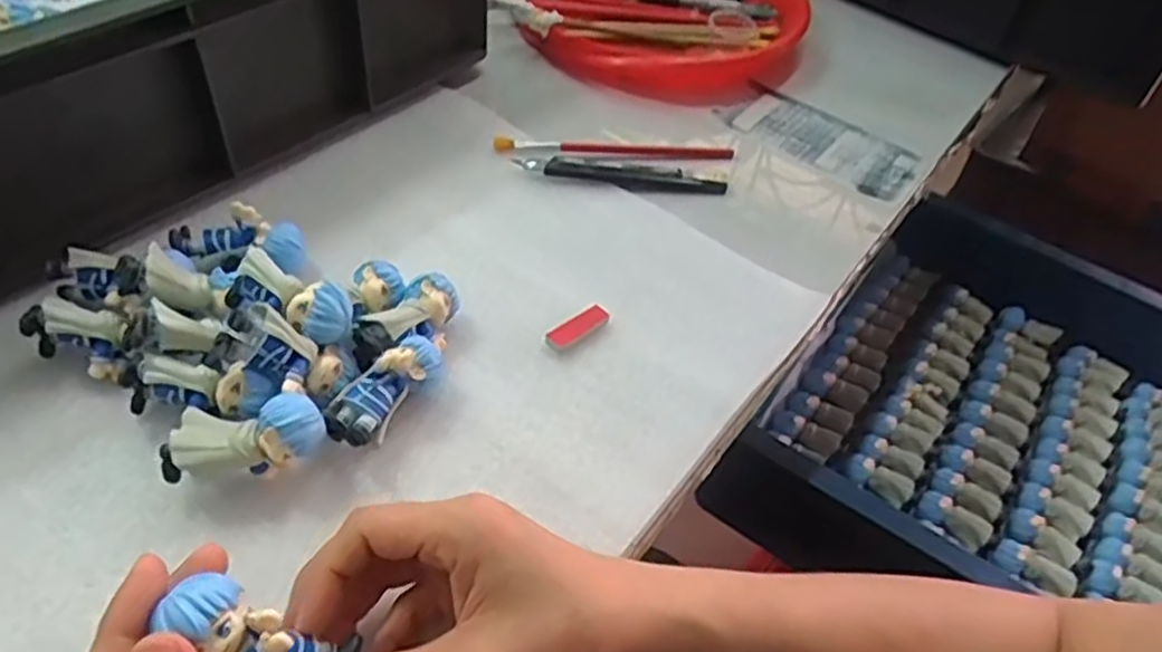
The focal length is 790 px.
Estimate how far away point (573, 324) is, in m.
0.414
